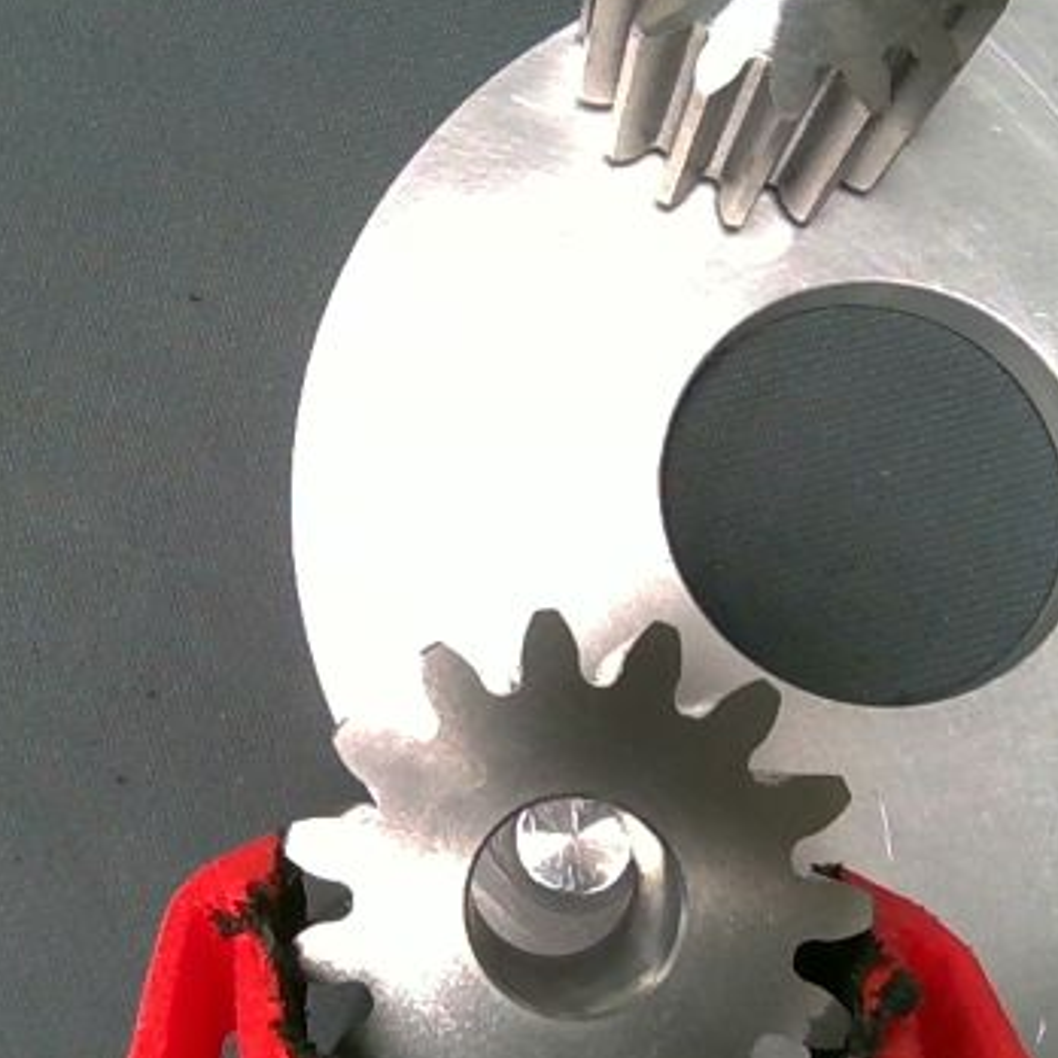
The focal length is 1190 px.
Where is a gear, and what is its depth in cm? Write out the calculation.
Position in the image: (782, 22)
Edge pixels: (588, 45), (977, 45)
Span in pixels = 977 − 588 = 389 px
True span ≈ 4.0 cm
Depth = focal length × true span ÷ span in pixels = 1190 × 4.0 ÷ 389 = 12.2 cm
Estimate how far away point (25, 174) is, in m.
0.150
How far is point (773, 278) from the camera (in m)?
0.140
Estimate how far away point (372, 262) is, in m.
0.141
